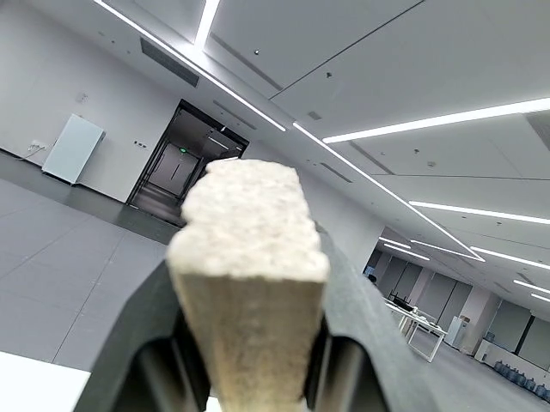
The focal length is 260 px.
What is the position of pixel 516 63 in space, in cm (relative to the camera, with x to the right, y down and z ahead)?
(156.7, -97.1, 162.5)

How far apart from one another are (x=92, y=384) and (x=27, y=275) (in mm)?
2166

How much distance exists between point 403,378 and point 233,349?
3.7cm

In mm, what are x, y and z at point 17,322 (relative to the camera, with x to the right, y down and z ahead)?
(-1236, 523, 1248)

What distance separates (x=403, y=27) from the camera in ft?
5.835

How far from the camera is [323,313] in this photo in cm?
6.1

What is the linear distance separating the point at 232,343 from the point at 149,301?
0.88 inches

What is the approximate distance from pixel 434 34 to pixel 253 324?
7.712 ft

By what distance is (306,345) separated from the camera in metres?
0.061

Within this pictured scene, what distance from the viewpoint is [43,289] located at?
1522 mm

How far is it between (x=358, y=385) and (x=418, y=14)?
7.411ft

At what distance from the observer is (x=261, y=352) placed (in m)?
0.061

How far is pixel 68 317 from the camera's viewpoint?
1425 mm

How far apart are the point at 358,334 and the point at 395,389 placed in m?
0.011

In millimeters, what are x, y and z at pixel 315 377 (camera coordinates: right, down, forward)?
(11, 39, 63)

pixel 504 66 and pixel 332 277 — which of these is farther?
pixel 504 66

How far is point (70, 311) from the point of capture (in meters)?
1.472

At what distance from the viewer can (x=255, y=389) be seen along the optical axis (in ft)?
0.214

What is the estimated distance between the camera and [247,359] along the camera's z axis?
6.2 cm

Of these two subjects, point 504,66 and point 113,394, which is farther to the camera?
point 504,66
